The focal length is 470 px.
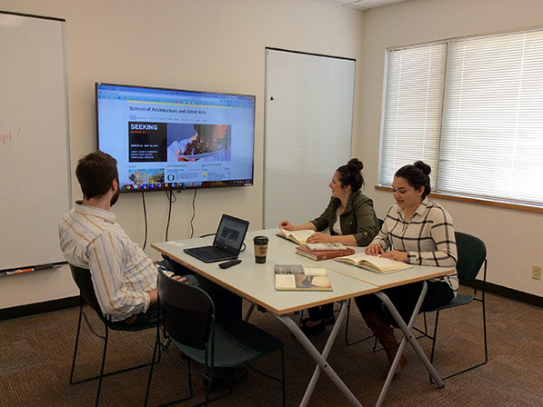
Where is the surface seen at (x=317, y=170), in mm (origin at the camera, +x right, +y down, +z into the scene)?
(513, -367, 5208)

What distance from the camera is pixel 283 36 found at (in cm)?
468

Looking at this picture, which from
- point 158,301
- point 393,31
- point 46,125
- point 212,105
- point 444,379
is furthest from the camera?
point 393,31

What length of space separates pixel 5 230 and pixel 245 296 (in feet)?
7.27

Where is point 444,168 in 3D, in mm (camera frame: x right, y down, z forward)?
(1749, -354, 4763)

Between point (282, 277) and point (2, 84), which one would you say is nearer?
point (282, 277)

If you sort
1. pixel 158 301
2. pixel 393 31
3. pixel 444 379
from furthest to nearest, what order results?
pixel 393 31 → pixel 444 379 → pixel 158 301

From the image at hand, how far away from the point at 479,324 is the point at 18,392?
10.5 feet

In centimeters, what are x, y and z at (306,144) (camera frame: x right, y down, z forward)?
(38, -63, 507)

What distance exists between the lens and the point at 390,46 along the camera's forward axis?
510cm

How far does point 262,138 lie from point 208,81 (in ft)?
2.59

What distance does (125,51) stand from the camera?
12.4ft

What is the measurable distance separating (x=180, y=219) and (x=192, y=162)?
54 centimetres

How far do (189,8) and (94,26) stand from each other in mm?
849

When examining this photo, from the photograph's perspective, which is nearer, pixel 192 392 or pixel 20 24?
pixel 192 392

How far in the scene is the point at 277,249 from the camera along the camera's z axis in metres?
2.95

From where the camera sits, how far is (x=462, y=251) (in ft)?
9.88

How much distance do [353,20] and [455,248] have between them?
11.3ft

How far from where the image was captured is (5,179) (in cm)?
336

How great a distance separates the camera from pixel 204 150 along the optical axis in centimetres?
420

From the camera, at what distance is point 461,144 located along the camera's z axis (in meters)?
4.59

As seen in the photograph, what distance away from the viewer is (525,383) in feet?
9.20

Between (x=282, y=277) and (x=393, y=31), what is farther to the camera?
(x=393, y=31)
